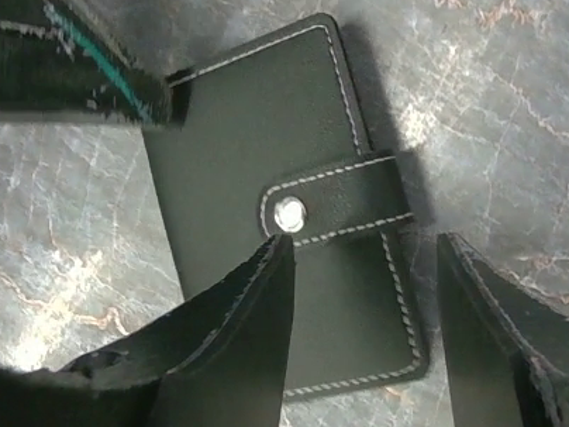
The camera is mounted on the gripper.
1. 300 millimetres: is the spot at pixel (389, 83) farther than that from the camera?
No
2. 50 millimetres: is the spot at pixel (440, 257) farther than that from the camera?
Yes
3. 100 millimetres: is the spot at pixel (142, 236) farther than that from the camera?
Yes
4. 100 millimetres: is the spot at pixel (161, 267) farther than that from the camera?
Yes
5. 83 millimetres: is the spot at pixel (447, 34) farther than that from the camera?
Yes
